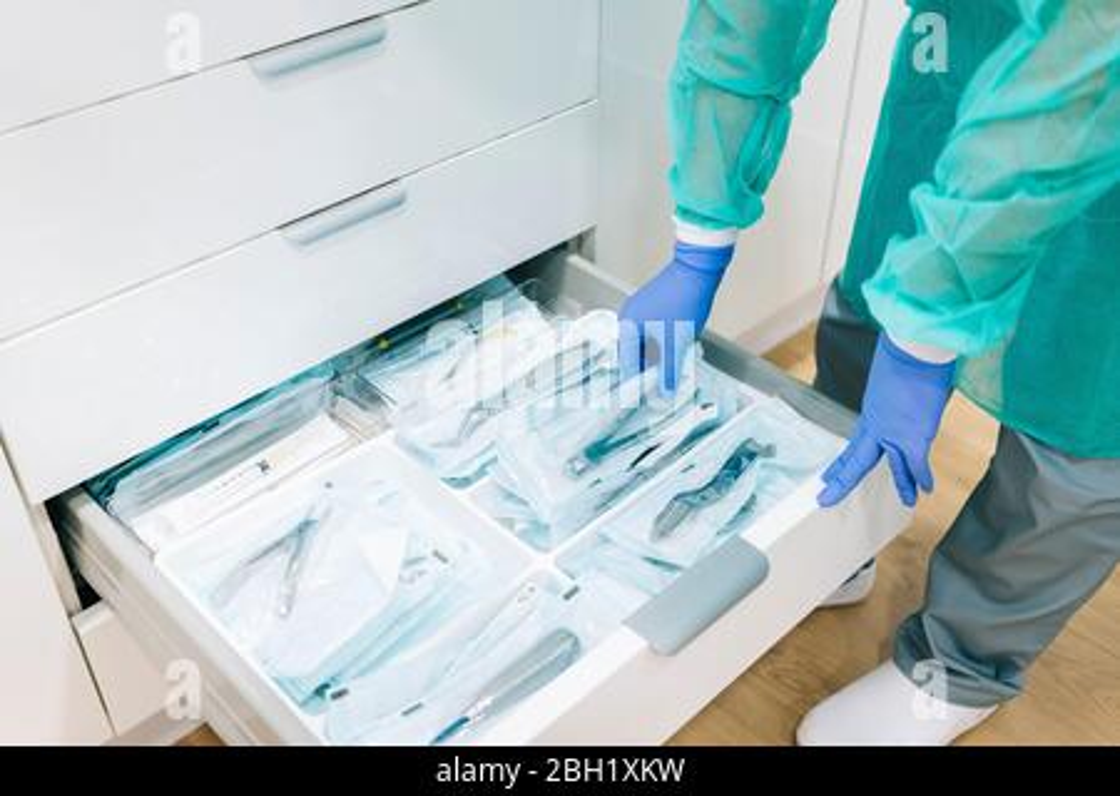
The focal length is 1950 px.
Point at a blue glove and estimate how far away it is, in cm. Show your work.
Position in the image: (894, 424)
Opposite edges: (830, 506), (924, 361)
Size in the image = √((924 - 830)² + (506 - 361)²) = 173 px
True size ≈ 14.6 cm
Distance from the camera = focal length · true size / size in the image = 1950 · 14.6 / 173 = 164.6 cm
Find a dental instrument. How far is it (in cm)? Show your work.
Position in the image: (516, 680)
Opposite edges: (431, 745), (578, 638)
Size in the image = √((578 - 431)² + (745 - 638)²) = 182 px
True size ≈ 14.7 cm
Distance from the camera = focal length · true size / size in the image = 1950 · 14.7 / 182 = 157.5 cm
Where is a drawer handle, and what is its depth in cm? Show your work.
Position in the image: (700, 595)
Opposite edges: (645, 640), (760, 550)
Size in the image = √((760 - 645)² + (640 - 550)²) = 146 px
True size ≈ 11.6 cm
Distance from the camera = focal length · true size / size in the image = 1950 · 11.6 / 146 = 154.9 cm
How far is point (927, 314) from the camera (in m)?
1.561
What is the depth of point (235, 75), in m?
1.605
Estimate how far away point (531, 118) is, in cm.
189.6
